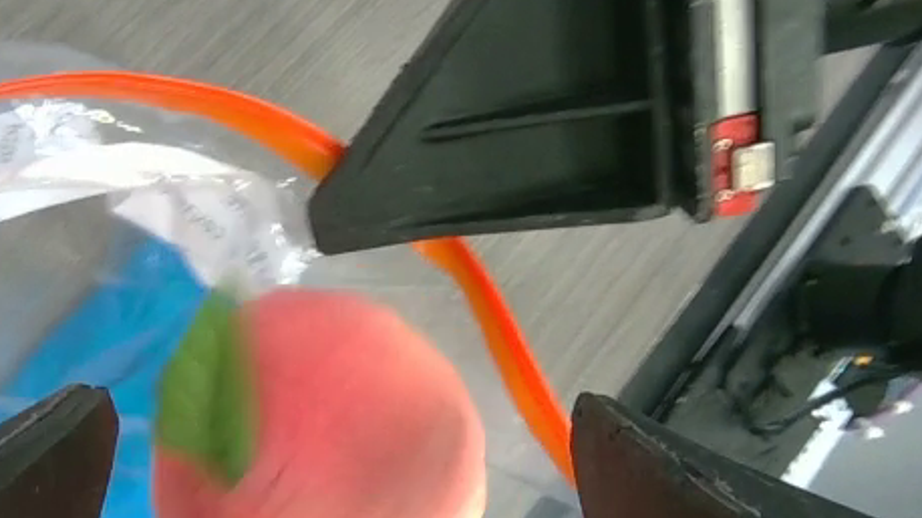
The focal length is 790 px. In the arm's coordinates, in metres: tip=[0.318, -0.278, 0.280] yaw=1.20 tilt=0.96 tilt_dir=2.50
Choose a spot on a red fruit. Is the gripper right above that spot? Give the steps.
Red fruit: pixel (353, 510)
Spot straight below the gripper: (290, 390)
Offset right in the picture ≈ 0.011 m
Offset up in the picture ≈ -0.026 m
Picture right, in the arm's axes = (cos(yaw), sin(yaw)) = (cos(1.20), sin(1.20)) = (0.362, 0.932)
Picture up, in the arm's axes = (-sin(yaw), cos(yaw)) = (-0.932, 0.362)
Move = offset right * picture right + offset up * picture up = 0.011 * (0.362, 0.932) + (-0.026) * (-0.932, 0.362) = (0.028, 0.001) m
Goal = tip + move = (0.318, -0.278) + (0.028, 0.001) = (0.346, -0.277) m
Length of the move = sqrt(0.028^2 + 0.001^2) = 0.028 m
Lined up (within 0.02 m)? 0.028 >= 0.02, so no
